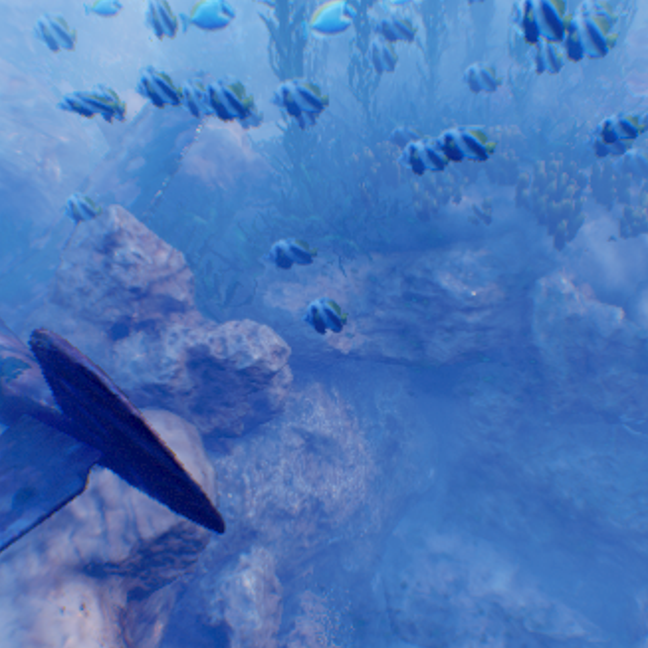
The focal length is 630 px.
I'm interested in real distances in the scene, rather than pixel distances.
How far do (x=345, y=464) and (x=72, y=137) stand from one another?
10603 millimetres

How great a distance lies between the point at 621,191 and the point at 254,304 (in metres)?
6.68

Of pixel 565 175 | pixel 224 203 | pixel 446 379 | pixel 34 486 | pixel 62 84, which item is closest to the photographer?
pixel 34 486

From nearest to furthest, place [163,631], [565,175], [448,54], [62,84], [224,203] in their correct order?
[163,631] → [565,175] → [224,203] → [448,54] → [62,84]

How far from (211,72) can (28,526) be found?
18.6 meters

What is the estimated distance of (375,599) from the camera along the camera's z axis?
14.0m

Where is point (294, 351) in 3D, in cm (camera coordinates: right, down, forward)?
(-48, 50, 1062)

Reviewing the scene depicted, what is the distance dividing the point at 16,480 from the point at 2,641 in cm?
150

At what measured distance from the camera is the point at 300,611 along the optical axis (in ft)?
33.3

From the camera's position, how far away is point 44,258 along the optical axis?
11.5 m

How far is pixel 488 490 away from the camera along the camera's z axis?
1256 centimetres

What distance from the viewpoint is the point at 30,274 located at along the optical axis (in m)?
11.4

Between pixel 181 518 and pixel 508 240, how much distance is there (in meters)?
7.53

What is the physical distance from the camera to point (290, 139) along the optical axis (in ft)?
42.5

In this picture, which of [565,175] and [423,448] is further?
[423,448]

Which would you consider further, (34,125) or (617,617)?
(34,125)

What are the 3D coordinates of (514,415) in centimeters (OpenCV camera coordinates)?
(352, 172, 1147)

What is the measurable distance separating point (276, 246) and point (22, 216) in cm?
821

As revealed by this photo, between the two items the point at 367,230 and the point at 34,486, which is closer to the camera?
the point at 34,486

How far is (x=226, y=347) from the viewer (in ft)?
27.4

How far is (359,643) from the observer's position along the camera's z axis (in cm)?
1353

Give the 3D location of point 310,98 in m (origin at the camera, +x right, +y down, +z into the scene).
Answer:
(-0.16, -2.83, 8.31)

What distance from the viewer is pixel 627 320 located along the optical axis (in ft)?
33.6
